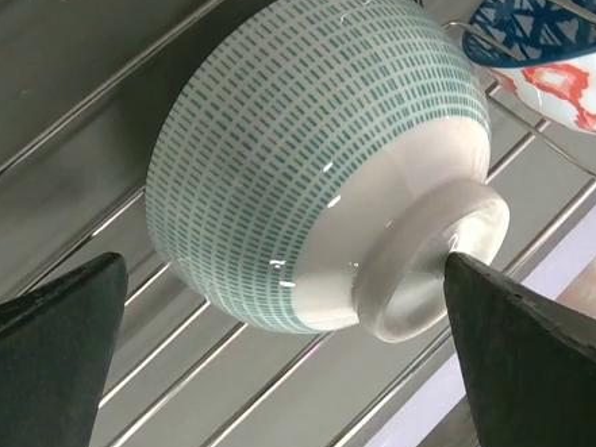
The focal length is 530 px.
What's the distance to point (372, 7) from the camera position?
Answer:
12.2 cm
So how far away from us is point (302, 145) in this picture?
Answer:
11.1 cm
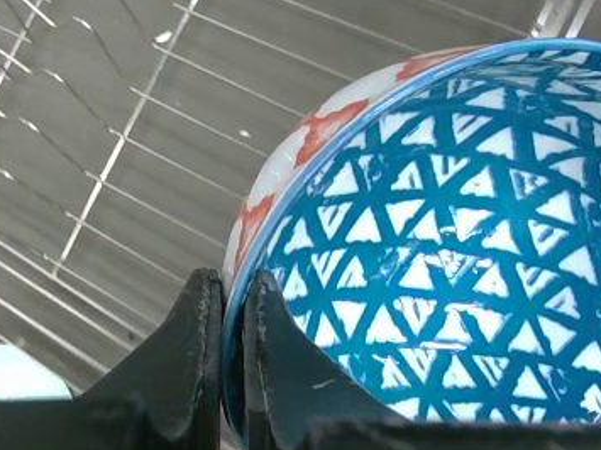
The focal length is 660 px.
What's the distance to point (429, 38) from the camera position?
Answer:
40.1 cm
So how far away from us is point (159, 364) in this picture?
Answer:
9.0 cm
